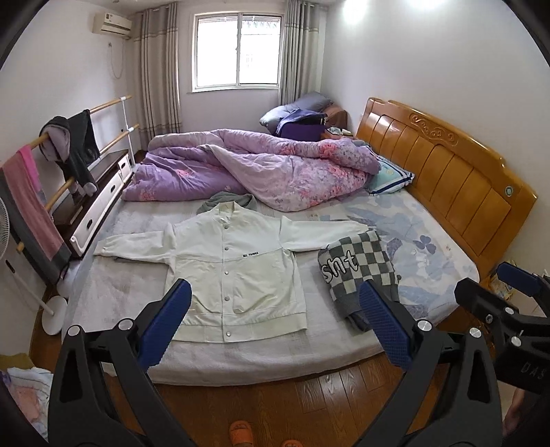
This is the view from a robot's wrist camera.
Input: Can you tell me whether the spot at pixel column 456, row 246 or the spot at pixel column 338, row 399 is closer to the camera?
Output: The spot at pixel column 338, row 399
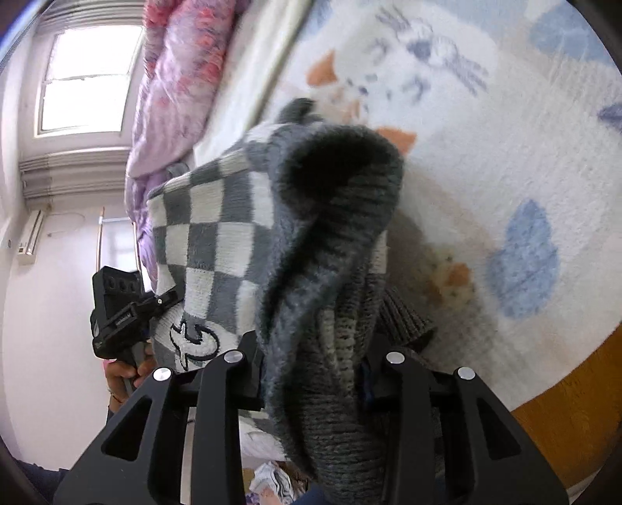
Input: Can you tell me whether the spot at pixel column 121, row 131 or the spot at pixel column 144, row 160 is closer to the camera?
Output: The spot at pixel column 144, row 160
